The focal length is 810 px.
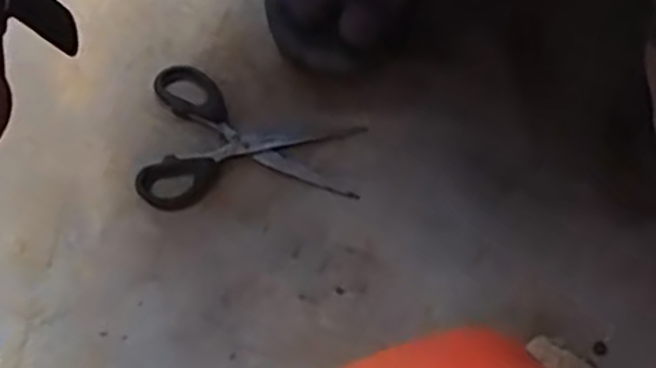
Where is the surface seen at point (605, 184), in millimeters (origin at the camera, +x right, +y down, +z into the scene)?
(181, 1, 540)

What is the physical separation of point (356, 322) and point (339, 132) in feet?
0.41

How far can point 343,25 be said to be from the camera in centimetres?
54.1

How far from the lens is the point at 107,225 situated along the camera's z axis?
1.696 feet

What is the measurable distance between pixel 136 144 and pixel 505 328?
26.4 centimetres

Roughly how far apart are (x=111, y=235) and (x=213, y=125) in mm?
99

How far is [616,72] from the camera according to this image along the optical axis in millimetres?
550

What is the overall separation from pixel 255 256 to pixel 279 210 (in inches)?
1.30

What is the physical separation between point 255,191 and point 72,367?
159 mm

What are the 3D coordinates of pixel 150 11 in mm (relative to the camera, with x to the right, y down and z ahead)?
(-123, -118, 560)

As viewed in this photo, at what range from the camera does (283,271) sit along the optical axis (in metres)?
0.52

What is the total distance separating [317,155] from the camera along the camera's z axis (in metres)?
0.53

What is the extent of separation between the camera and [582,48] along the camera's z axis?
0.55 metres

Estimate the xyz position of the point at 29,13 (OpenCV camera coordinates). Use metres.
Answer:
(-0.123, -0.070, 0.333)

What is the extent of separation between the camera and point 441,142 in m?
0.54

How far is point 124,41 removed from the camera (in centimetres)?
55.1

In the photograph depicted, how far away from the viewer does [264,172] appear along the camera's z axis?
1.745 feet

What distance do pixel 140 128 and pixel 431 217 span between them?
0.20 metres
